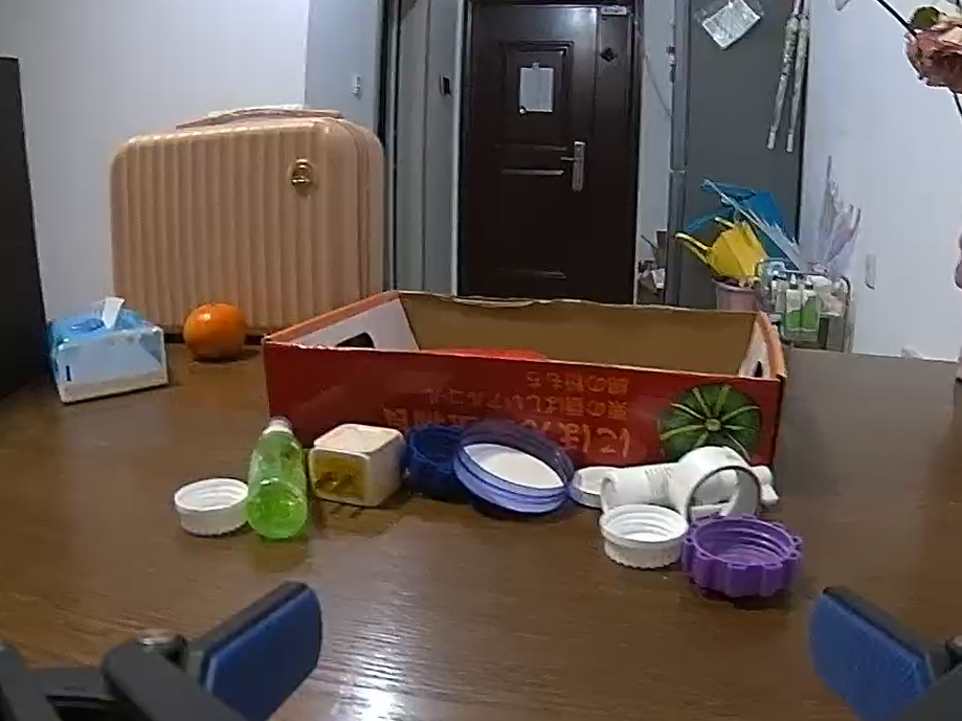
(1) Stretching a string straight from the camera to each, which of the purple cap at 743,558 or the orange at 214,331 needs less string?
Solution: The purple cap
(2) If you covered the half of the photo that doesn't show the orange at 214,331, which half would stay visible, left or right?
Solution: Left
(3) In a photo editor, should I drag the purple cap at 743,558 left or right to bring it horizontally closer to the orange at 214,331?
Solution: Left
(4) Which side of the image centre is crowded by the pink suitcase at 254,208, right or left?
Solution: Left
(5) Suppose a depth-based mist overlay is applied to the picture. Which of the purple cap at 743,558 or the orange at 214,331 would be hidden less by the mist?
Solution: The purple cap
